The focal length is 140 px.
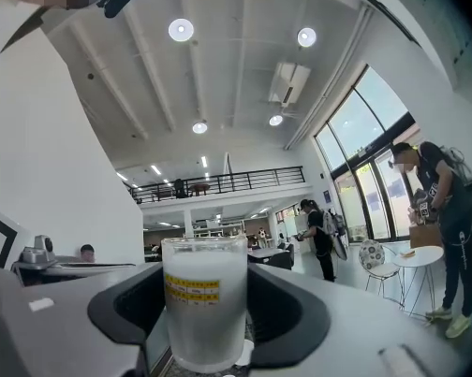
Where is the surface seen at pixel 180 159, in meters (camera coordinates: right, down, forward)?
(-2.284, -1.240, 5.483)

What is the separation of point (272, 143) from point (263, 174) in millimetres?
1666

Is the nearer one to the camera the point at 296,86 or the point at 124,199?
the point at 124,199

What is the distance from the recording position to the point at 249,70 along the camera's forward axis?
12.341 ft

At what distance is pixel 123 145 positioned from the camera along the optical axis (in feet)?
16.339

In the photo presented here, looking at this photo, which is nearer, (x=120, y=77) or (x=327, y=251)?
(x=327, y=251)

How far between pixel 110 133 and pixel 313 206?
7.320 meters

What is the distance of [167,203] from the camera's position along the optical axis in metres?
4.446

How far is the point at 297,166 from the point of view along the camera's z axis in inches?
235.77

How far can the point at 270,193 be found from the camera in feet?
17.024

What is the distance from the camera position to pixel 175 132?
553.2cm

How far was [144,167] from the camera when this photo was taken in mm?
5929

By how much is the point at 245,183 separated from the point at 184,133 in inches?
133.51

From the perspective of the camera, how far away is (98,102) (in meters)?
3.038

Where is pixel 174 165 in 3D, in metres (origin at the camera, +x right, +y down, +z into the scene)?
(-3.052, -1.171, 6.586)

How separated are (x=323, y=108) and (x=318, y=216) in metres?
4.156

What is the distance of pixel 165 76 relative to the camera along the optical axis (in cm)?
337.4

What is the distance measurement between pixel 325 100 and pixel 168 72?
4974 mm

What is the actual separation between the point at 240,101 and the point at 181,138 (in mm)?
2834

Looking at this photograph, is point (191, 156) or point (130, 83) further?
point (191, 156)

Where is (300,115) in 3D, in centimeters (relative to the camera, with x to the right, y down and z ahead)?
(255.6, -281.4, 510.4)

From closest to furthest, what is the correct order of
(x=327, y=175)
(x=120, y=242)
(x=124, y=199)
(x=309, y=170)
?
(x=120, y=242)
(x=124, y=199)
(x=327, y=175)
(x=309, y=170)

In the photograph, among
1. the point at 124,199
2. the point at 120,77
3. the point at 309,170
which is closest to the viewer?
the point at 124,199
